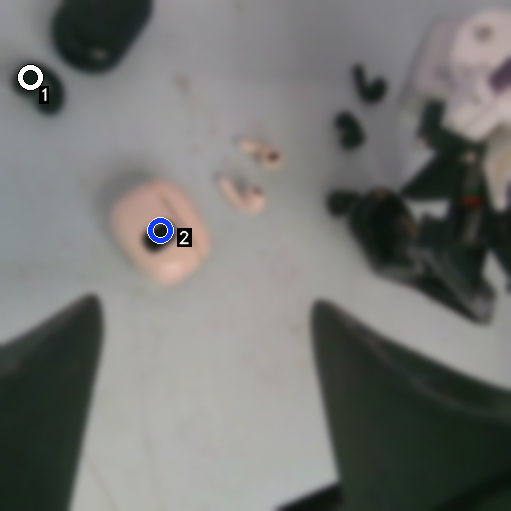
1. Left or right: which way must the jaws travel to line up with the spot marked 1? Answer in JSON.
{"value": "left"}
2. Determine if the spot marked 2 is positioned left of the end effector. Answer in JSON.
{"value": true}
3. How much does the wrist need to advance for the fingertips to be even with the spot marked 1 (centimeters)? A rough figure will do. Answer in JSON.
{"value_cm": 13}
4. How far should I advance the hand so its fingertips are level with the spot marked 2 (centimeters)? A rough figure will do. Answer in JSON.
{"value_cm": 8}
